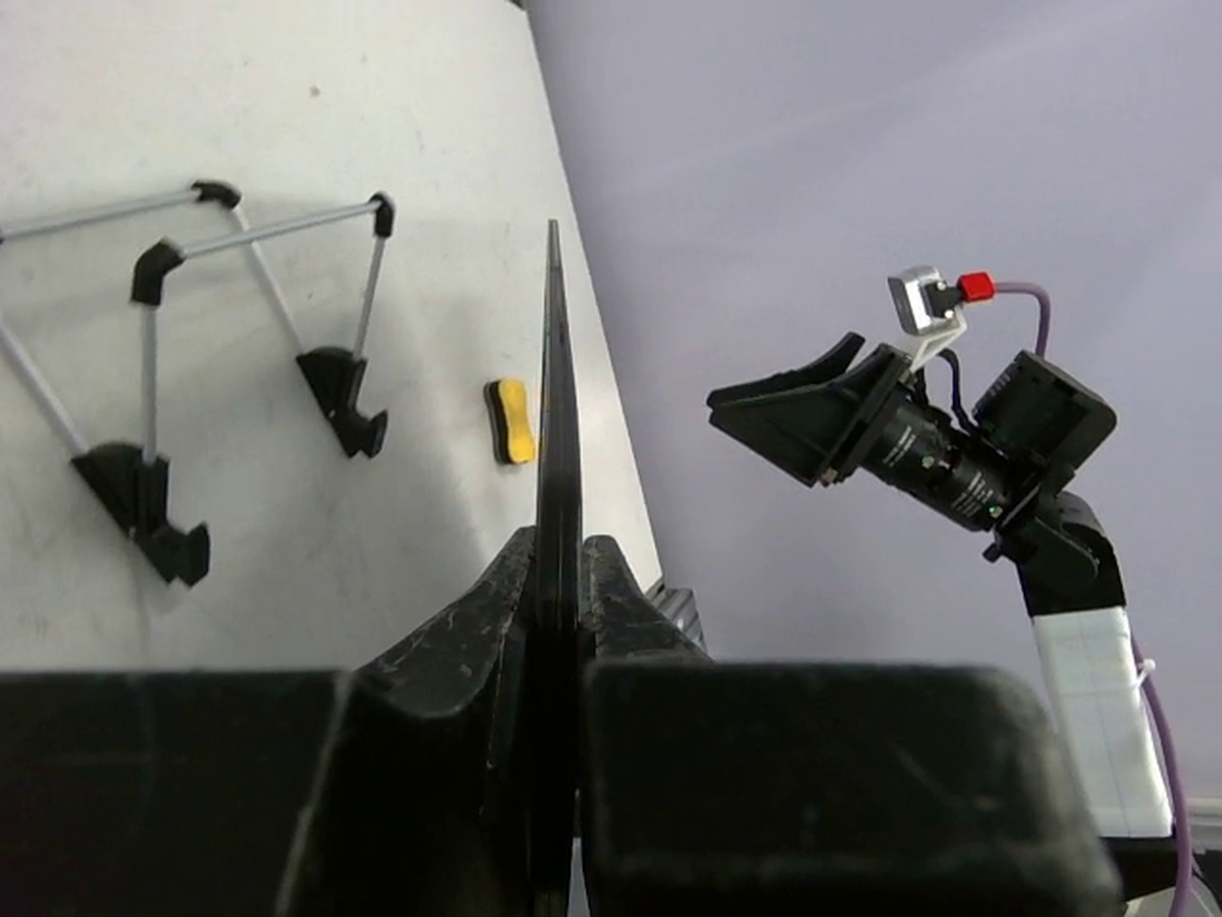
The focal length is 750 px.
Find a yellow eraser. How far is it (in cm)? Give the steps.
Location: (506, 392)
Edges: (503, 379), (517, 464)
Apparent span = sqrt((517 - 503)^2 + (464 - 379)^2) = 86 px
True span ≈ 7.2 cm
Depth = focal length * true span / apparent span = 750 * 7.2 / 86 = 62.8 cm
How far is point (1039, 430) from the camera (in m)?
0.473
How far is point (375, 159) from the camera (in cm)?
55.1
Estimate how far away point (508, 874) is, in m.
0.078
